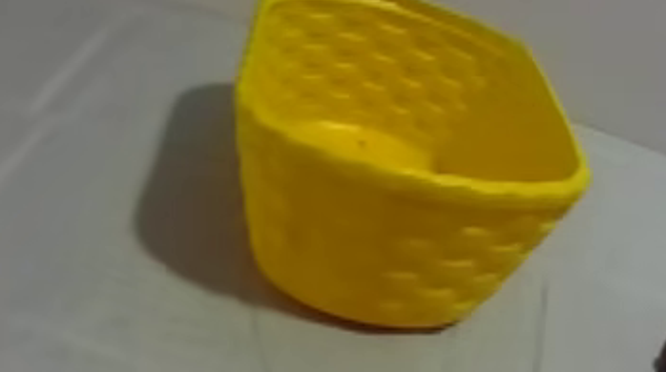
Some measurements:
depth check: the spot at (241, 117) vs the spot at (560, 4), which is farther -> The spot at (560, 4)
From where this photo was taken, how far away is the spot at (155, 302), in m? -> About 0.379 m
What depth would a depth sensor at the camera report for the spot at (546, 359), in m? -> About 0.421 m
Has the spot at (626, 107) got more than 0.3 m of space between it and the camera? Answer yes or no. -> Yes
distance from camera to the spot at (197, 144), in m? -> About 0.509 m
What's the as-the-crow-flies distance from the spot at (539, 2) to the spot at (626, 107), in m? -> About 0.142 m
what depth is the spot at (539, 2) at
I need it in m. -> About 0.653 m
